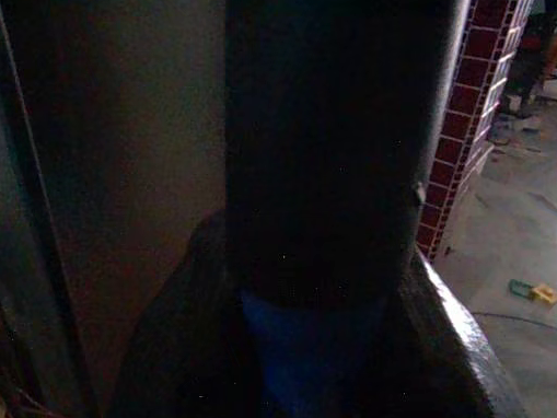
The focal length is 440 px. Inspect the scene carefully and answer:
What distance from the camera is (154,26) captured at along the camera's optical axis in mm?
568

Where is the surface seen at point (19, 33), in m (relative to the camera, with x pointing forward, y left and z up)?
(0.433, 0.261, 0.177)

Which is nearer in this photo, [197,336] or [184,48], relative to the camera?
[197,336]

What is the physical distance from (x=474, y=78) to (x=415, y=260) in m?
0.802

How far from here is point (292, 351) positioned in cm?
6.1

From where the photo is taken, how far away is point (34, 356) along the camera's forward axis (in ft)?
2.596

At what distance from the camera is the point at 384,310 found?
0.064m

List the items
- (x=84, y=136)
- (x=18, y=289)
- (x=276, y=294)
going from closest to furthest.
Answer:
(x=276, y=294), (x=84, y=136), (x=18, y=289)

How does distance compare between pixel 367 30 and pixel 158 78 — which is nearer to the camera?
pixel 367 30

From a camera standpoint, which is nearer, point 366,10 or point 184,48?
point 366,10

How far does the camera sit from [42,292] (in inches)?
24.36

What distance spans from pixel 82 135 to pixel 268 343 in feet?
1.761

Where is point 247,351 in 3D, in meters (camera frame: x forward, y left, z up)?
(0.063, 0.004, -0.020)

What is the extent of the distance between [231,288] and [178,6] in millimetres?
611

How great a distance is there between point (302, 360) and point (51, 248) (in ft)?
1.887

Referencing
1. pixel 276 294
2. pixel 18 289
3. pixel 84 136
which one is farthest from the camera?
pixel 18 289

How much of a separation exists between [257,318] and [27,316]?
79.0 cm

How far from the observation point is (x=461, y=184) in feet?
2.921

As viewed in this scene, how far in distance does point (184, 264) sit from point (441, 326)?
39mm

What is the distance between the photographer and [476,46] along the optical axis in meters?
0.746

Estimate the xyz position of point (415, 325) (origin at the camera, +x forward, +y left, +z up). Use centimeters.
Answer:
(6.3, -1.9, -1.6)

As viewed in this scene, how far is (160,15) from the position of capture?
56.9 cm

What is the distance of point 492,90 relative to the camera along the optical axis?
80.4 cm
